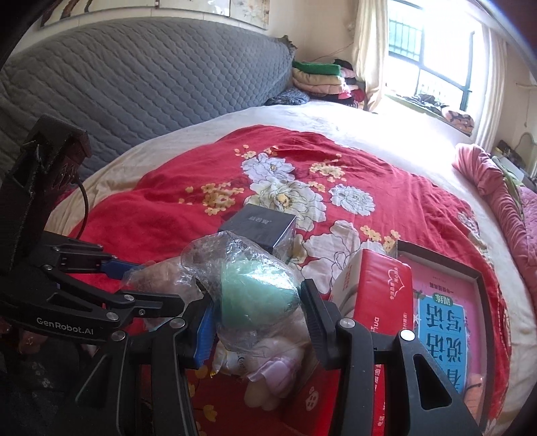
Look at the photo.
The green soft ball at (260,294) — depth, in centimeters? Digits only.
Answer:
9.8
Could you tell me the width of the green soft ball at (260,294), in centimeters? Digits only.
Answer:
4.0
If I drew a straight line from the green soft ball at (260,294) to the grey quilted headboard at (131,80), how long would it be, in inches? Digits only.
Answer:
31.8
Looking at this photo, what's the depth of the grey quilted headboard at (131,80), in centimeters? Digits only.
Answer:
46.8
